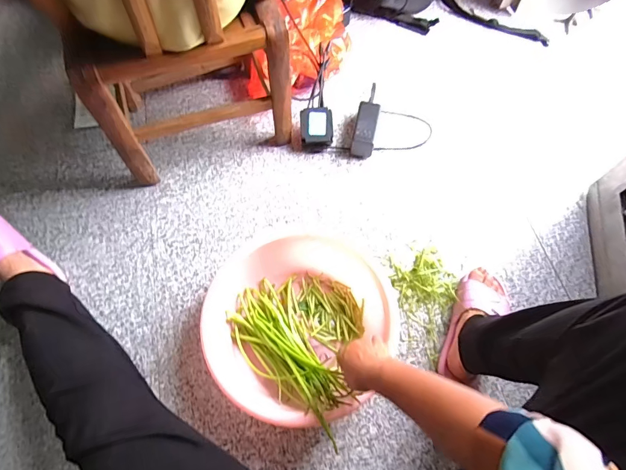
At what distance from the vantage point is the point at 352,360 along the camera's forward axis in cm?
50.5

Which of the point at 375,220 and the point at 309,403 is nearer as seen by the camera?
the point at 309,403

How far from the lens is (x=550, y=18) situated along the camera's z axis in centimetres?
112.1

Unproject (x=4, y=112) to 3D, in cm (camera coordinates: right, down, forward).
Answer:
(-77.6, -30.7, 94.6)

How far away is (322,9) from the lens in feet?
3.10

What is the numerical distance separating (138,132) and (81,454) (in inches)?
21.50

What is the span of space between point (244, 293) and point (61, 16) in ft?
1.70

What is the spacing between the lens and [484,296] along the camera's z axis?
2.263ft

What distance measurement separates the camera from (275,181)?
86.0 centimetres

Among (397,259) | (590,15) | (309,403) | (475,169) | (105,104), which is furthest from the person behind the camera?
(590,15)

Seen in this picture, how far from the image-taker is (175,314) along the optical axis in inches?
28.78

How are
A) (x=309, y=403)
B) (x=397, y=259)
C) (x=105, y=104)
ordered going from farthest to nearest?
(x=397, y=259) > (x=105, y=104) > (x=309, y=403)

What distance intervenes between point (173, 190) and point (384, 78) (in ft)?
2.32

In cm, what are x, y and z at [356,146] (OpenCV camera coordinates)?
(9.8, -20.3, 85.9)

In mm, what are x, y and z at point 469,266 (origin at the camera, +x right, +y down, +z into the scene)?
(321, 65, 770)

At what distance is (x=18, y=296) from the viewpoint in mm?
604

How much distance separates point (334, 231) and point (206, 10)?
1.500ft

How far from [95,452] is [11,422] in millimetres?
329

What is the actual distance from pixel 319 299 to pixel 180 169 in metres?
0.45

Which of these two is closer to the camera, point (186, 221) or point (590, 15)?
point (186, 221)

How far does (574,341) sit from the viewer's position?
36.2 cm

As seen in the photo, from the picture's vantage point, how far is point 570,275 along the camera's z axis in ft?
2.52

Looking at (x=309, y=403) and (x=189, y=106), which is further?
(x=189, y=106)
